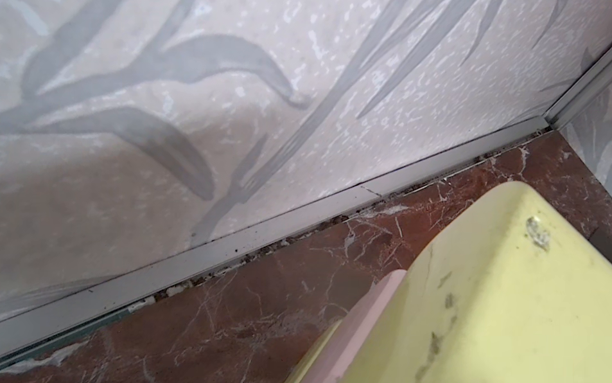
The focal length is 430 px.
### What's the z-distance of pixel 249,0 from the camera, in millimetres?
216 mm.

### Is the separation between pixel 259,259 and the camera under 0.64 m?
yep

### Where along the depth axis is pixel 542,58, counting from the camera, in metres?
Pixel 542,58 sits about 0.500 m away.

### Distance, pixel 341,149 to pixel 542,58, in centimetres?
Approximately 29.5 cm.

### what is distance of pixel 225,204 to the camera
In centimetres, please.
Roughly 34.8 cm from the viewpoint.

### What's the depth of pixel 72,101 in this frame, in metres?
Somewhere near 0.207 m.

